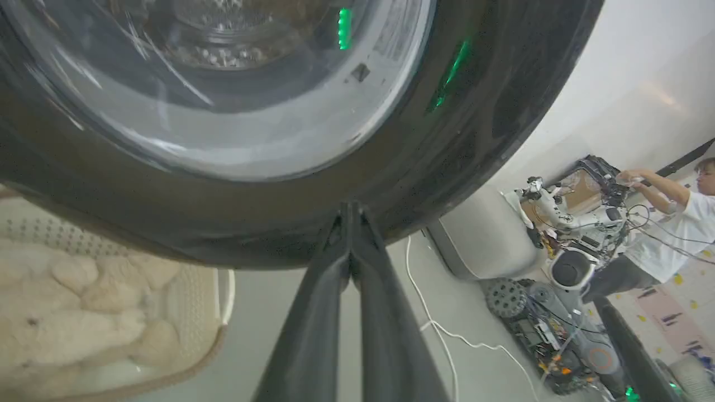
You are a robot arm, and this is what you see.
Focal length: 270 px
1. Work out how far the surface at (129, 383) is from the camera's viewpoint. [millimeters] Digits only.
325
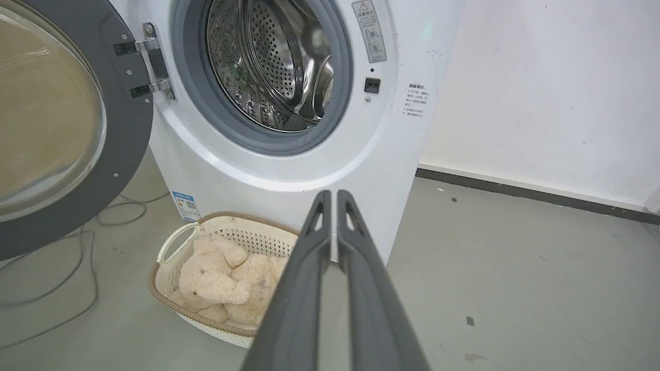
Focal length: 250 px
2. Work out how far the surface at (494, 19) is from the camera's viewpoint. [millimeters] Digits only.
670
